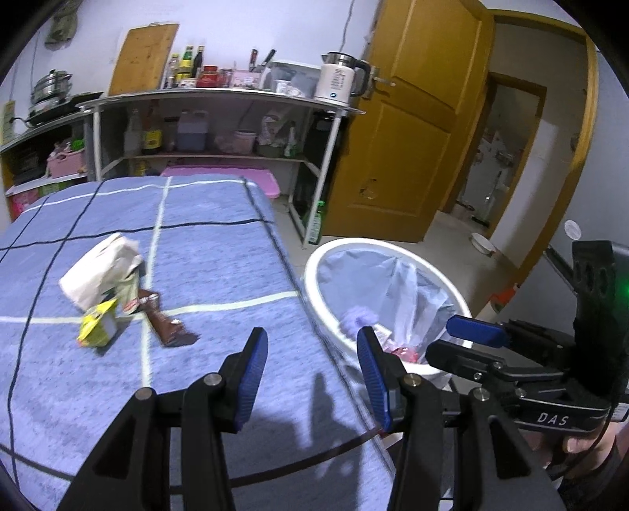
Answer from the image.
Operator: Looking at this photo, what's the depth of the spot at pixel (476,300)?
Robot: It's about 46.9 inches away.
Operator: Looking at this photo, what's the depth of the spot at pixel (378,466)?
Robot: It's about 5.0 inches away.
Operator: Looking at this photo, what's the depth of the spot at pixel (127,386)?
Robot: It's about 4.9 inches away.
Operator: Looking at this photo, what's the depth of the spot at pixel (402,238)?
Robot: It's about 58.3 inches away.
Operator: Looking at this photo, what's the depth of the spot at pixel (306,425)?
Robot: It's about 5.7 inches away.
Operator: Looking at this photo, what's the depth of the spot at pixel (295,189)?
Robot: It's about 50.5 inches away.
